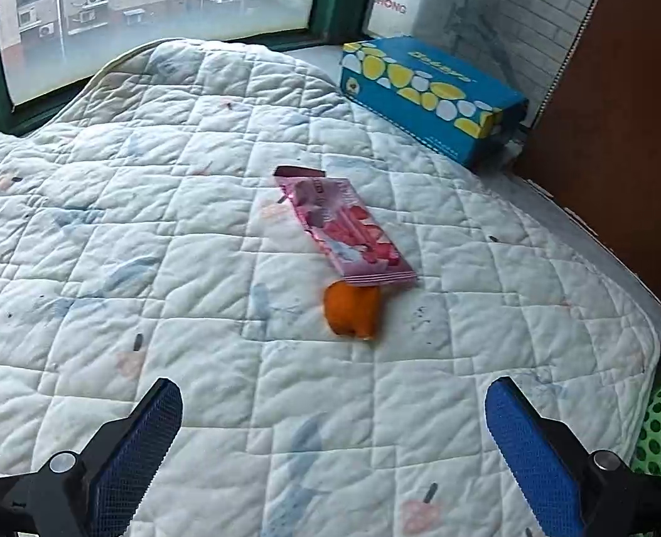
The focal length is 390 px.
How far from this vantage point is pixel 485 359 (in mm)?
277

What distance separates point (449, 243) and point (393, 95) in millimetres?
222

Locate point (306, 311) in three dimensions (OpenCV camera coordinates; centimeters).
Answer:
(-1.7, 3.1, 27.8)

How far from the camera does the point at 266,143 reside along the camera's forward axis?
1.321 ft

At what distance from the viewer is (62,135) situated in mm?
359

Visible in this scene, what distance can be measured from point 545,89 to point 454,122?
798mm

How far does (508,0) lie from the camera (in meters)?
0.839

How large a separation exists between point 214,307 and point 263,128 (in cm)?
24.2

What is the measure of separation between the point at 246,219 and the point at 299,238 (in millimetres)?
49

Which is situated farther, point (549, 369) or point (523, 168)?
point (523, 168)

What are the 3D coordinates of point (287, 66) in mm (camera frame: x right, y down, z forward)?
(-59, -279, 479)

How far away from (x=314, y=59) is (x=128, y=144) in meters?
0.384

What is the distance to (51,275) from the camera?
0.253 meters

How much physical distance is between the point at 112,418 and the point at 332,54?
2.207ft

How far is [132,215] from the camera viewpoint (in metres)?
0.308

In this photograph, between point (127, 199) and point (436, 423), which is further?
point (127, 199)

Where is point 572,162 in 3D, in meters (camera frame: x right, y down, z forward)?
(0.302, -0.134, 0.401)

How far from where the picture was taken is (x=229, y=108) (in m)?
0.434

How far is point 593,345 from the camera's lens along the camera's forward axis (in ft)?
0.989

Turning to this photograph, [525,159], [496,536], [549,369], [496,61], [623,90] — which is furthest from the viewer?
[496,61]

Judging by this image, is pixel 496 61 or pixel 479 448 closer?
pixel 479 448

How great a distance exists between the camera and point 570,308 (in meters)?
0.325

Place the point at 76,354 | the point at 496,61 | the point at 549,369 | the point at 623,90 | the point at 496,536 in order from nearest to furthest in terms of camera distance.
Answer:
the point at 496,536 → the point at 76,354 → the point at 549,369 → the point at 623,90 → the point at 496,61
